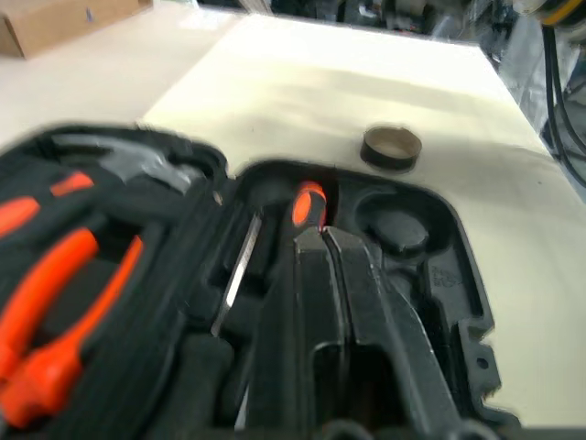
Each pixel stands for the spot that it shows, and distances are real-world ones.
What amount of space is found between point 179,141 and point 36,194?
9.1cm

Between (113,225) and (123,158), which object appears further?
(123,158)

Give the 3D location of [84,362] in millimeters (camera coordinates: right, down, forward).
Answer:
(-79, 53, 135)

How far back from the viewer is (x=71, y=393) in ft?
0.413

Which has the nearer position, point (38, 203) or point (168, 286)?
point (168, 286)

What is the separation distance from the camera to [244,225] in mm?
205

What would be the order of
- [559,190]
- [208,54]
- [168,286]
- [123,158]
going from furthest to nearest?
[208,54] > [559,190] > [123,158] > [168,286]

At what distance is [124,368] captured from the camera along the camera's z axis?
132 mm

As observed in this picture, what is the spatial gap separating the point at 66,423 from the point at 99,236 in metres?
0.096

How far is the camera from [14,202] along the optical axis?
0.608ft

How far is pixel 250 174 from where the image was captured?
0.230 meters

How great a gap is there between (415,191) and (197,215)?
0.443 ft

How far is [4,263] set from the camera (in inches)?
6.36

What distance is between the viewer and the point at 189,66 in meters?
0.412

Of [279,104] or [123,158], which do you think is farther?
[279,104]

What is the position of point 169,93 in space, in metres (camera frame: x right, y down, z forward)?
(-0.122, -0.129, 0.356)

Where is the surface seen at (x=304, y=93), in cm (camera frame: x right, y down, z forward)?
(1.2, -13.9, 38.5)

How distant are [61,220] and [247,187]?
10.2 centimetres

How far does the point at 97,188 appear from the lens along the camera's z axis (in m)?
0.205

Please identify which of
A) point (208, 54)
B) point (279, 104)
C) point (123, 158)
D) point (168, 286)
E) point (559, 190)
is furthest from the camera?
point (208, 54)

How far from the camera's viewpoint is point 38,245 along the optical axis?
6.83 inches

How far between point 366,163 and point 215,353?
0.681ft

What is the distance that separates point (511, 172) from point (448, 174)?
0.204ft
